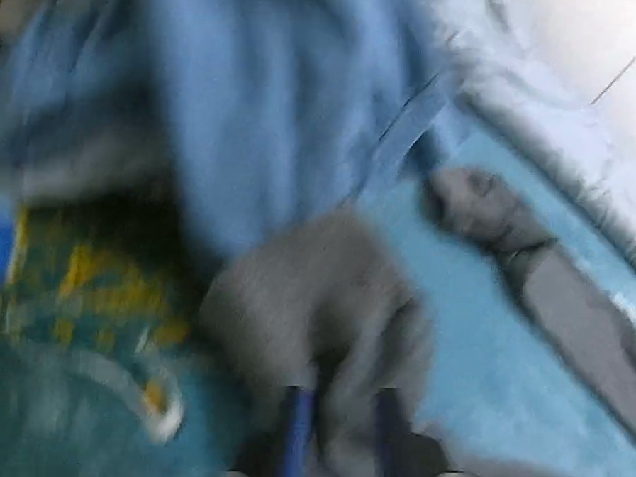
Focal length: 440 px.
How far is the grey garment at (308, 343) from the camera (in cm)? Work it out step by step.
Physical span ≈ 8.1 cm
Opposite edges: (244, 381), (408, 286)
Apparent span = √((408 - 244)² + (381 - 286)²) = 190 px
Depth = focal length × physical span / apparent span = 440 × 8.1 / 190 = 18.8 cm
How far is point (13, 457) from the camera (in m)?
0.110
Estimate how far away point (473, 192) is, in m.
0.372
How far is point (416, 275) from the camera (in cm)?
30.0
